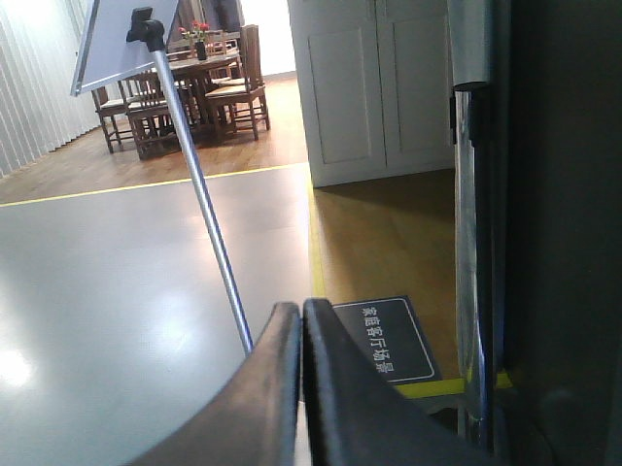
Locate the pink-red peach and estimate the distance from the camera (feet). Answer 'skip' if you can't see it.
skip
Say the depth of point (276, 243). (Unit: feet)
7.8
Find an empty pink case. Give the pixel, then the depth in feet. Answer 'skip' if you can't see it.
skip
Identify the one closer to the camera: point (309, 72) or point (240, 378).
point (240, 378)
